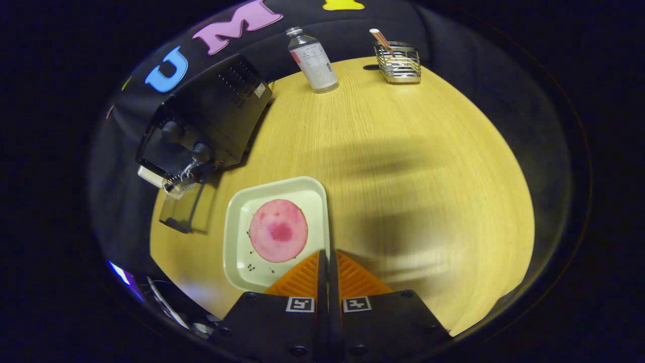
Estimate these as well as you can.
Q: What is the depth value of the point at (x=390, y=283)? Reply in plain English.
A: Around 12.8 cm.
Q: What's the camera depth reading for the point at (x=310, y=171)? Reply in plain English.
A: I'd say 21.8 cm.
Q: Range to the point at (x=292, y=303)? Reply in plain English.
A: About 6.3 cm from the camera.
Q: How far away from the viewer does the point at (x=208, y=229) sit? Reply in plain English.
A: About 24.5 cm.
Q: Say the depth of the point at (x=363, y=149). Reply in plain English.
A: That's 20.3 cm.
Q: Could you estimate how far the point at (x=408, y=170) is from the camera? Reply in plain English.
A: The depth is 17.0 cm.
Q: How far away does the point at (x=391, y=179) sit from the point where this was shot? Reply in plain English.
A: It's 17.4 cm away.
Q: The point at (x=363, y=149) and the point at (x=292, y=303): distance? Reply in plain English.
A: I get 19.8 cm.
